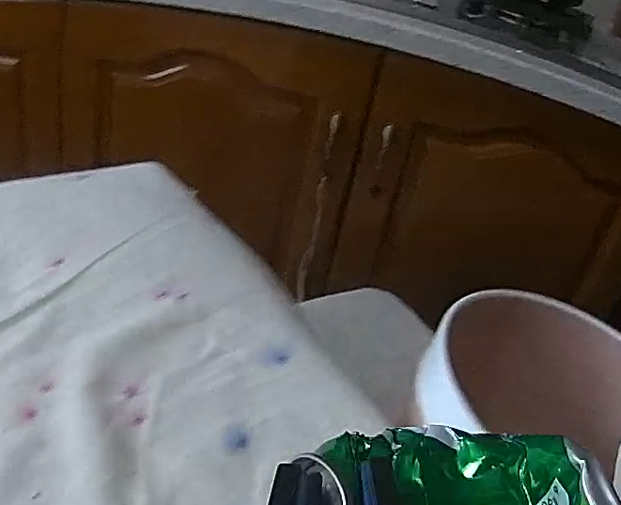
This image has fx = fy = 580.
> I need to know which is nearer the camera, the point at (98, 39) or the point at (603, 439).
the point at (603, 439)
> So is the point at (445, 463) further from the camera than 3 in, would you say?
yes
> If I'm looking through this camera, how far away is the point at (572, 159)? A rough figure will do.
28 in
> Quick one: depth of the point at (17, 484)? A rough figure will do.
8 in
